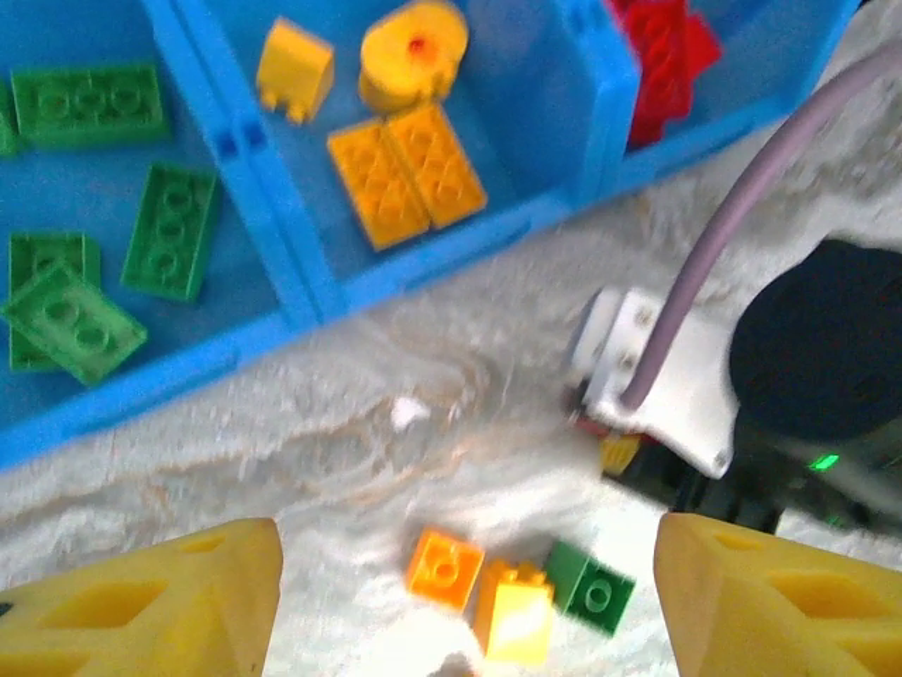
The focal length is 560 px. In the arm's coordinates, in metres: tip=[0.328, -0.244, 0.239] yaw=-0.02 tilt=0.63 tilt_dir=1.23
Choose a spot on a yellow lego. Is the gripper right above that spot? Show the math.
Yellow lego: pixel (296, 74)
Where the gripper would land: (377, 459)
Offset right in the image ~ -0.048 m
Offset up in the image ~ 0.200 m
Image right, in the arm's axes = (cos(yaw), sin(yaw)) = (cos(-0.02), sin(-0.02)) = (1.000, -0.020)
Image up, in the arm's axes = (-sin(yaw), cos(yaw)) = (0.020, 1.000)
Move = offset right * image right + offset up * image up = -0.048 * (1.000, -0.020) + 0.200 * (0.020, 1.000) = (-0.044, 0.201) m
New position = tip + move = (0.328, -0.244) + (-0.044, 0.201) = (0.284, -0.043) m
Length of the move = sqrt((-0.044)**2 + 0.201**2) = 0.206 m
Lined up (within 0.02 m)? 0.206 >= 0.02, so no
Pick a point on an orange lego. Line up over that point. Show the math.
Orange lego: pixel (443, 570)
Where the gripper would land: (377, 459)
Offset right in the image ~ 0.033 m
Offset up in the image ~ -0.057 m
Image right, in the arm's axes = (cos(yaw), sin(yaw)) = (cos(-0.02), sin(-0.02)) = (1.000, -0.020)
Image up, in the arm's axes = (-sin(yaw), cos(yaw)) = (0.020, 1.000)
Move = offset right * image right + offset up * image up = 0.033 * (1.000, -0.020) + (-0.057) * (0.020, 1.000) = (0.032, -0.058) m
New position = tip + move = (0.328, -0.244) + (0.032, -0.058) = (0.360, -0.302) m
Length of the move = sqrt(0.032**2 + (-0.058)**2) = 0.066 m
Lined up before the move (within 0.02 m)? 0.066 >= 0.02, so no
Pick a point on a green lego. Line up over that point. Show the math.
Green lego: pixel (167, 257)
Where the gripper would land: (377, 459)
Offset right in the image ~ -0.107 m
Offset up in the image ~ 0.101 m
Image right, in the arm's axes = (cos(yaw), sin(yaw)) = (cos(-0.02), sin(-0.02)) = (1.000, -0.020)
Image up, in the arm's axes = (-sin(yaw), cos(yaw)) = (0.020, 1.000)
Move = offset right * image right + offset up * image up = -0.107 * (1.000, -0.020) + 0.101 * (0.020, 1.000) = (-0.105, 0.103) m
New position = tip + move = (0.328, -0.244) + (-0.105, 0.103) = (0.223, -0.141) m
Length of the move = sqrt((-0.105)**2 + 0.103**2) = 0.147 m
Lined up before the move (within 0.02 m)? 0.147 >= 0.02, so no
